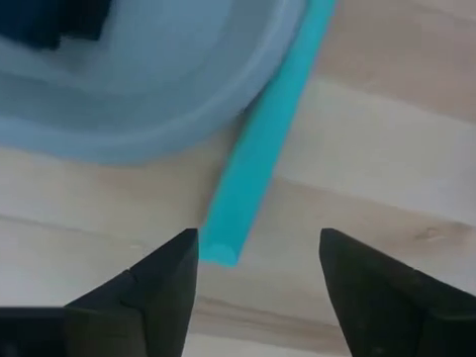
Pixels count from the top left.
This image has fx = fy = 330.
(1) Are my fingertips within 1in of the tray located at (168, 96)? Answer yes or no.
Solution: no
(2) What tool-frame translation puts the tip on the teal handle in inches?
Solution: right by 0.2, up by 1.2, forward by 1.2
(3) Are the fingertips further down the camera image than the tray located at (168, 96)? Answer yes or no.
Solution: yes
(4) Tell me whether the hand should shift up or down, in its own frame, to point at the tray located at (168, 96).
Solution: up
